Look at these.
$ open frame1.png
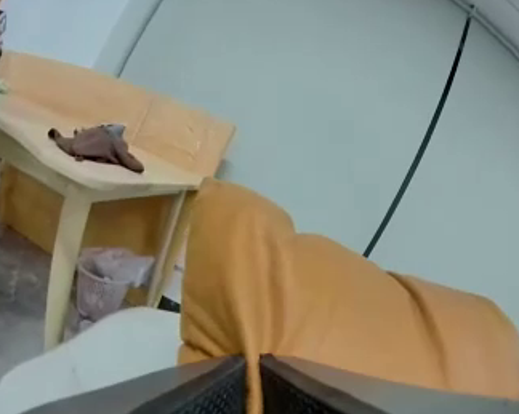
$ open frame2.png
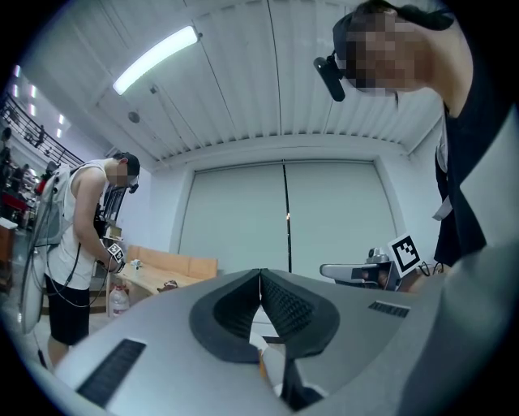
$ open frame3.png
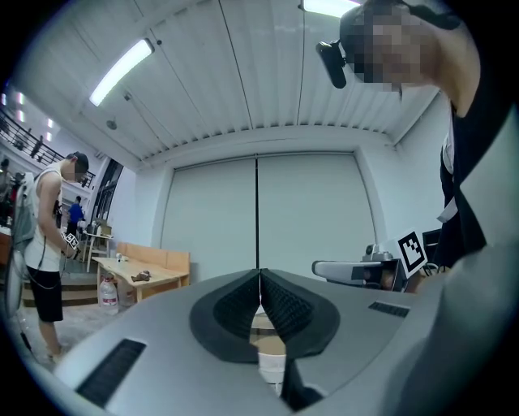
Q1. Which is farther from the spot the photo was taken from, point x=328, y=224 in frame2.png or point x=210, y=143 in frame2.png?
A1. point x=210, y=143 in frame2.png

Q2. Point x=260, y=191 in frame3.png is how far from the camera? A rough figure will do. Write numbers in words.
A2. one hundred eighty-two centimetres

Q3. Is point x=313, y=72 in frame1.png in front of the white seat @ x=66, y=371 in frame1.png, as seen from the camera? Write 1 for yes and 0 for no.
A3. 0

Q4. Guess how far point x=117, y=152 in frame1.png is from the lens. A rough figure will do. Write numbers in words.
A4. forty centimetres

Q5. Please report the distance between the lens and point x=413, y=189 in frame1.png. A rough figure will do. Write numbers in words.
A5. one hundred twenty-five centimetres

